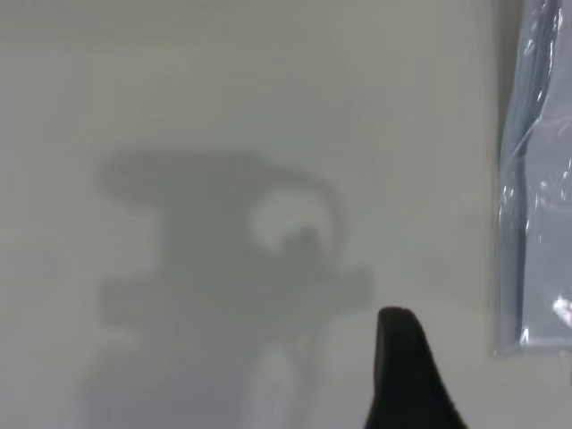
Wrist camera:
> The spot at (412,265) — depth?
about 34.2 centimeters
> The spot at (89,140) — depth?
about 31.5 centimeters
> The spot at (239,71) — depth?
about 32.6 centimeters
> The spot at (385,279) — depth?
about 34.0 centimeters
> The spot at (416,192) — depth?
about 34.1 centimeters
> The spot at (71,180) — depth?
about 31.4 centimeters
